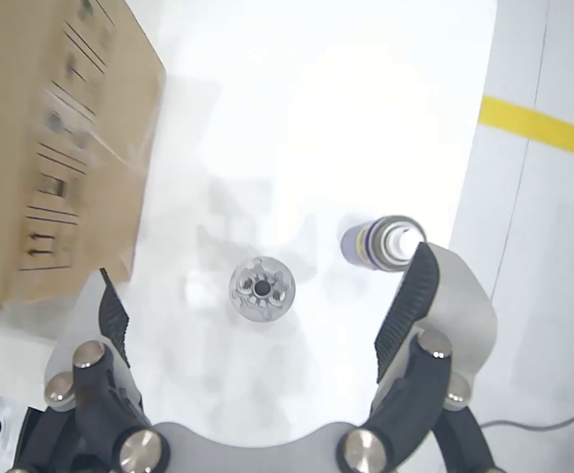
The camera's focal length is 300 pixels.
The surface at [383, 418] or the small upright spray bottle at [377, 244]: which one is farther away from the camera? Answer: the small upright spray bottle at [377, 244]
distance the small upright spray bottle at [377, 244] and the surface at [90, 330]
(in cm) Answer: 19.4 centimeters
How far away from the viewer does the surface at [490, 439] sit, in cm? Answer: 90.1 centimeters
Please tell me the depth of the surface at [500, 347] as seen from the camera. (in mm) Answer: 922 millimeters
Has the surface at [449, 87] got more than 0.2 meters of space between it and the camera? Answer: yes
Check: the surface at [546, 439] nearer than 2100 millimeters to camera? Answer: yes
